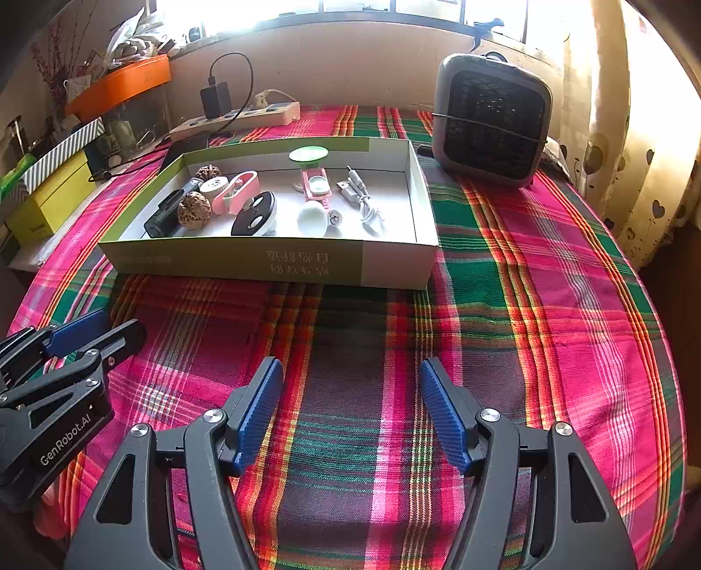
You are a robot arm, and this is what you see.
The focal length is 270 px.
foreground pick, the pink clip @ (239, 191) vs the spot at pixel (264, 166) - The pink clip @ (239, 191).
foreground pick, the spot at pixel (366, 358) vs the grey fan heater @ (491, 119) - The spot at pixel (366, 358).
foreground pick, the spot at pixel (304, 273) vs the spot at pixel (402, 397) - The spot at pixel (402, 397).
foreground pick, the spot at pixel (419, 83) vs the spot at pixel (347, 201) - The spot at pixel (347, 201).
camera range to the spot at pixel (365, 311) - 144 millimeters.
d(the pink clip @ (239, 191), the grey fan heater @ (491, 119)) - 234 millimeters.
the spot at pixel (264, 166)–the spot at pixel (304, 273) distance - 161 millimeters.
